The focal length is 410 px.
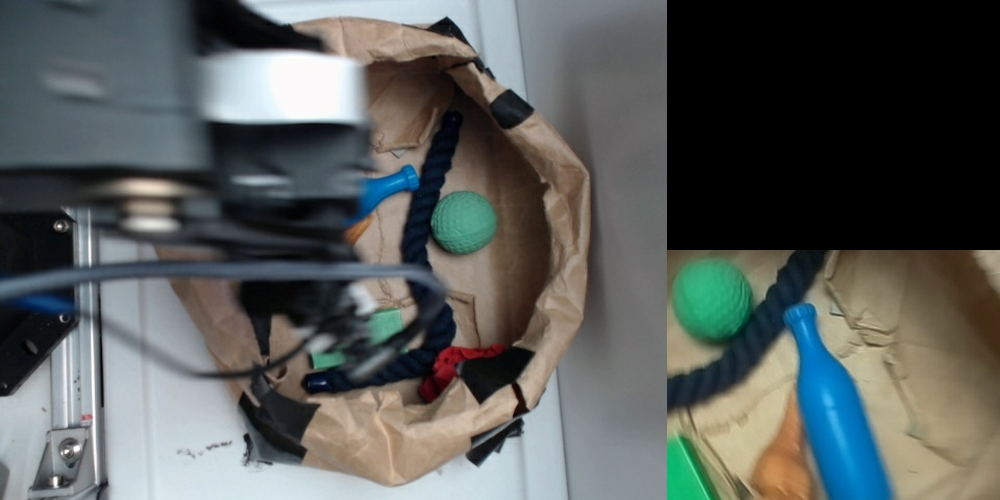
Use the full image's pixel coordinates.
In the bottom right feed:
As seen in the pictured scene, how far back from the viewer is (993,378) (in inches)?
9.21

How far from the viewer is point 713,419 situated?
0.220 metres

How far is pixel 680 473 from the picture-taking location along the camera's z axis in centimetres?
19.3

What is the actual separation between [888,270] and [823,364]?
71 mm

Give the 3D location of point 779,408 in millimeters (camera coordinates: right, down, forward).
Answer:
(-29, 18, 225)

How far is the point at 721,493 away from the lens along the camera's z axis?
8.21 inches

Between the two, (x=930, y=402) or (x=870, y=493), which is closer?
(x=870, y=493)

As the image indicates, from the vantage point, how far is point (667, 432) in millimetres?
213

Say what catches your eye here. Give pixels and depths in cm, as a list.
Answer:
- shell (785, 472): 19.5 cm

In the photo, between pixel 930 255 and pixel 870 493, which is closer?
pixel 870 493

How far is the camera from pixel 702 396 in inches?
8.23

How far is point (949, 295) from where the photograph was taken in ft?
0.783

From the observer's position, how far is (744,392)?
0.225 m

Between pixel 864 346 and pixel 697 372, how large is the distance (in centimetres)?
9.2

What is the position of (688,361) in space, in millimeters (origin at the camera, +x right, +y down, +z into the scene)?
(-79, -9, 222)

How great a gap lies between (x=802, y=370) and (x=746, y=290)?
50 millimetres

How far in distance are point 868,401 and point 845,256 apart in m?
0.081
